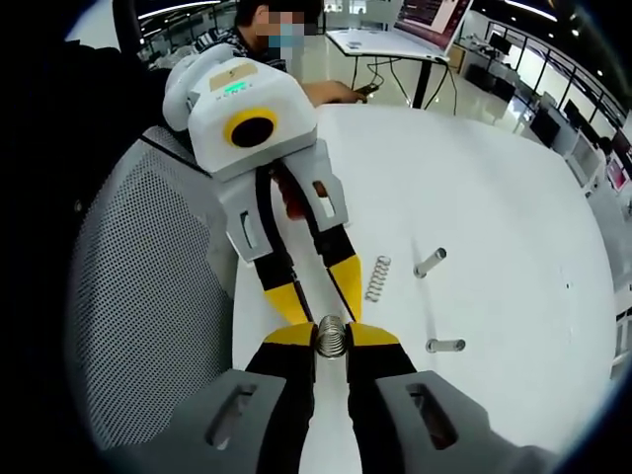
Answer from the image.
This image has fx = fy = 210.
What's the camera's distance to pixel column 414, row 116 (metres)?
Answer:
Roughly 0.401 meters.
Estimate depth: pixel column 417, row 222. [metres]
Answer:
I'd estimate 0.260 meters.
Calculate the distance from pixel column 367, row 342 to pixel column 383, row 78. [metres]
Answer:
~1.846 meters
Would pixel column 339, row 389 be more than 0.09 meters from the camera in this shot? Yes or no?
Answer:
yes
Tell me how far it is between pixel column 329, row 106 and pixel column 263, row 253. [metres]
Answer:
0.422 meters or so.
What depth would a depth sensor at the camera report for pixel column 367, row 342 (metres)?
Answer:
It's 0.085 meters away.
